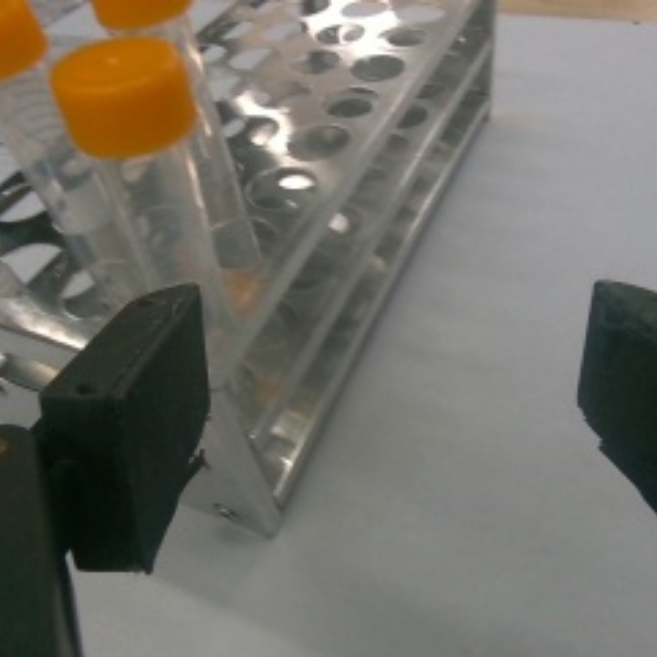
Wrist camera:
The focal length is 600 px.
How far back from the lens is the smooth orange plastic cap at [121, 78]? Report lengths in cm. Round it. 9 cm
How wide must the gripper open to fit around the smooth orange plastic cap at [121, 78]? Report lengths in cm. Round it. 2 cm
